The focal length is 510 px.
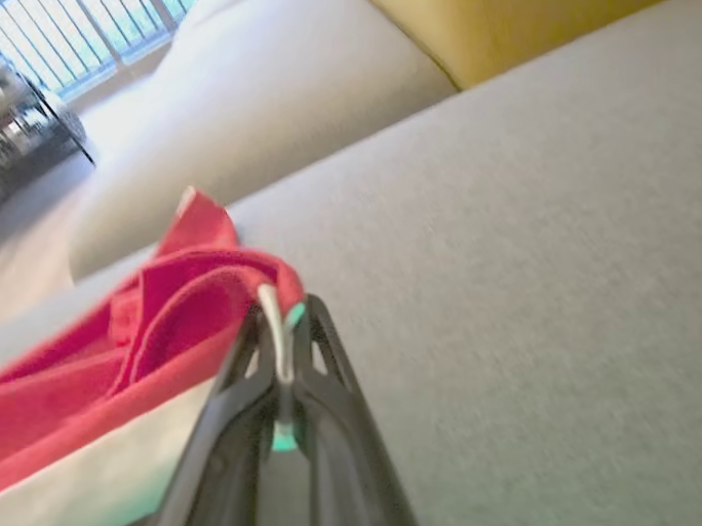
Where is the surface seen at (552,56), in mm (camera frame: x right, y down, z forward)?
(149, -154, 391)

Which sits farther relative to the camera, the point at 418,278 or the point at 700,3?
the point at 700,3

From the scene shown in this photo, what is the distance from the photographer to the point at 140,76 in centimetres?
307.4

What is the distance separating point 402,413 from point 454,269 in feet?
0.259

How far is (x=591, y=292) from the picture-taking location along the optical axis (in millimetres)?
221

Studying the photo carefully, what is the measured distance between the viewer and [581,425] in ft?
0.614

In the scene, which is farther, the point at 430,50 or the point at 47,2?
the point at 47,2

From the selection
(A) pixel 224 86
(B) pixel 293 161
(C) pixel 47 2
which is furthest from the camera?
(C) pixel 47 2

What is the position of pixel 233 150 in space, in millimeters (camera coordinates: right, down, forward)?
(-146, -142, 621)

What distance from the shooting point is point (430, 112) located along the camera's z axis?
0.401m

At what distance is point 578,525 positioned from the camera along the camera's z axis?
6.59 inches

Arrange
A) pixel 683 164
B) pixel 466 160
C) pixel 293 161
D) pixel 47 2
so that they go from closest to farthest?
pixel 683 164 < pixel 466 160 < pixel 293 161 < pixel 47 2

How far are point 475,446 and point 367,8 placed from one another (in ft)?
2.473

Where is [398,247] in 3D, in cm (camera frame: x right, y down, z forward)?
(2.6, -0.9, 28.7)

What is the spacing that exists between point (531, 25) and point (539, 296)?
349 millimetres

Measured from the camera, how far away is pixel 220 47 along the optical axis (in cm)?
100.9

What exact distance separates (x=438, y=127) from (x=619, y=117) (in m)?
0.116

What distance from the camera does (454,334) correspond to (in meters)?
0.231

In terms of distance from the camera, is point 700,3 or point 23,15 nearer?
point 700,3

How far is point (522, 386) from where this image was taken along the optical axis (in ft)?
0.667

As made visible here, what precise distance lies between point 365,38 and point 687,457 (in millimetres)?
623

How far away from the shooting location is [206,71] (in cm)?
91.4

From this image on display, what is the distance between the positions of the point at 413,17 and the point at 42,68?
3.396m
